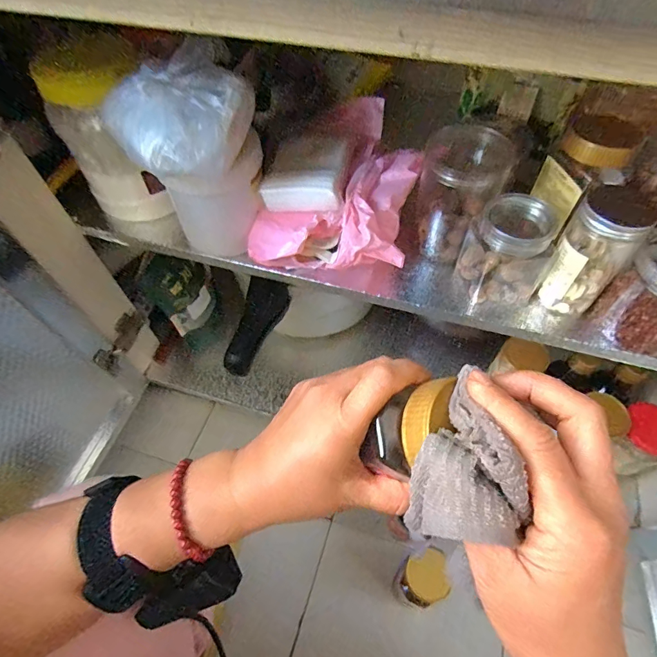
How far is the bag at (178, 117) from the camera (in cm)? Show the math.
Edges: (135, 164), (233, 71)
Physical size ≈ 12.4 cm
Size in pixels = sqrt((233 - 135)^2 + (164 - 71)^2) = 135 px
Focal length ≈ 400 px
Distance from the camera = focal length * physical size / size in pixels = 400 * 12.4 / 135 = 36.7 cm
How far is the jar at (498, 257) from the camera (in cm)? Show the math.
Edges: (509, 193), (509, 305)
Physical size ≈ 11.5 cm
Size in pixels = 305 - 193 = 112 px
Distance from the camera = focal length * physical size / size in pixels = 400 * 11.5 / 112 = 41.1 cm
